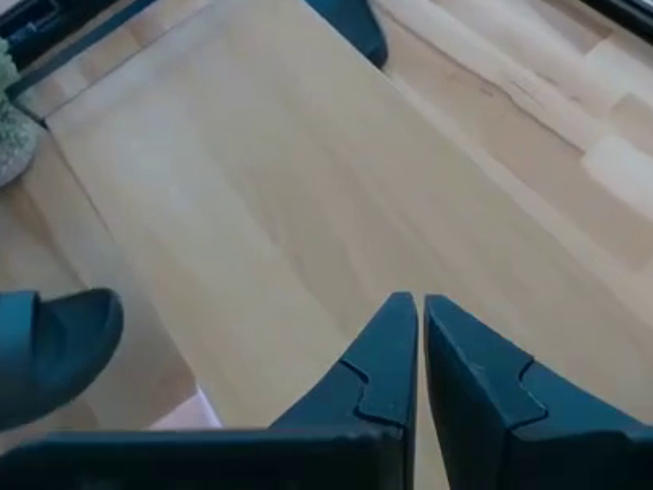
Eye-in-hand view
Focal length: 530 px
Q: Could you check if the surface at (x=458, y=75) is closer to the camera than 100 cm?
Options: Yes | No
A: Yes
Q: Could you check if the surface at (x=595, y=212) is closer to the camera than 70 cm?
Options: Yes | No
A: Yes
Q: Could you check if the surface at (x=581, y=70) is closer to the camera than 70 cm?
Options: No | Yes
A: Yes
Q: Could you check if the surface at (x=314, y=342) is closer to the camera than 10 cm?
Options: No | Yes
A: No
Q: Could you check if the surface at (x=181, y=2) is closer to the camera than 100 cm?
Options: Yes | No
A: Yes
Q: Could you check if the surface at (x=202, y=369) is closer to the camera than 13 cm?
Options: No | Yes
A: No
